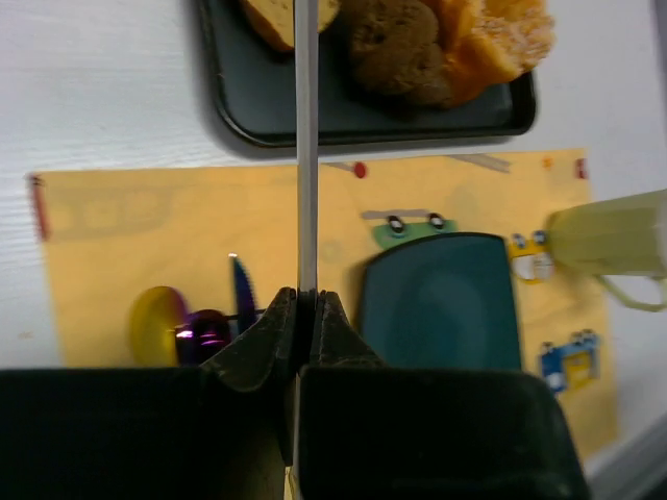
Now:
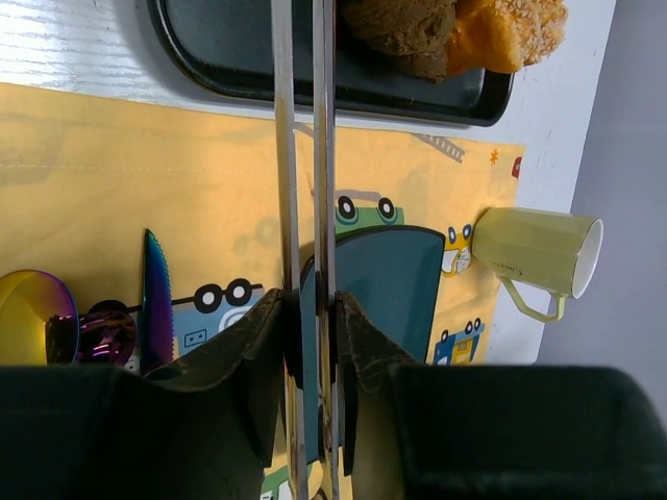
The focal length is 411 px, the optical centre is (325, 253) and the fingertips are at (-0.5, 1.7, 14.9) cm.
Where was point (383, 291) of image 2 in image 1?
[449, 295]
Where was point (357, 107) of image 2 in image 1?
[381, 139]
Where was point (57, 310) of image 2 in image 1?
[179, 319]
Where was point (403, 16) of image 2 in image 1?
[393, 61]
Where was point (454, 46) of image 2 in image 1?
[452, 73]
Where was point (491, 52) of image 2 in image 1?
[485, 68]
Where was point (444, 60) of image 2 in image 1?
[446, 86]
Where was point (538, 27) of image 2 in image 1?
[518, 36]
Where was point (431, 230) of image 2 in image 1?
[485, 234]
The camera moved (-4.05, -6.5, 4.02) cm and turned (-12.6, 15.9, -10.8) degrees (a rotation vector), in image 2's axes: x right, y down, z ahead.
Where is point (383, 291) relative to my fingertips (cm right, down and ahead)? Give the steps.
In image 1: (449, 295)
Lens distortion: small
Corrected for the turn = (449, 295) rotated by (12.6, -15.9, 10.8) degrees = (330, 215)
Disparity in y = 215 - 291 = -76 px
Pixels from centre = 215 - 253 = -38 px
Depth = (focal length * move down - pixels from centre * move ahead) / disparity = (411 * (-6.5) - (-38) * 4.02) / (-76) = (-2671.5 - (-152.76)) / (-76) = -2518.74 / (-76) = 33.1 cm
Right of the camera = (x - centre x) * depth / focal length = (383 - 325) * 33.1 / 411 = 4.7 cm
Down from the camera = (y - centre y) * depth / focal length = (291 - 253) * 33.1 / 411 = 3.1 cm
From the fingertips = (right, down, depth) - fingertips = (4.7, 3.1, 33.1) - (-0.5, 1.7, 14.9) = (5.2, 1.4, 18.2) cm
Between the fingers? no
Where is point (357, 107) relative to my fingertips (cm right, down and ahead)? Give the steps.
In image 1: (381, 139)
Lens distortion: small
Corrected for the turn = (381, 139) rotated by (12.6, -15.9, 10.8) degrees = (298, 38)
Disparity in y = 38 - 107 = -69 px
Pixels from centre = 38 - 253 = -215 px
Depth = (focal length * move down - pixels from centre * move ahead) / disparity = (411 * (-6.5) - (-215) * 4.02) / (-69) = (-2671.5 - (-864.3)) / (-69) = -1807.2 / (-69) = 26.2 cm
Right of the camera = (x - centre x) * depth / focal length = (357 - 325) * 26.2 / 411 = 2.0 cm
Down from the camera = (y - centre y) * depth / focal length = (107 - 253) * 26.2 / 411 = -9.3 cm
From the fingertips = (right, down, depth) - fingertips = (2.0, -9.3, 26.2) - (-0.5, 1.7, 14.9) = (2.5, -11.0, 11.3) cm
Between the fingers? no
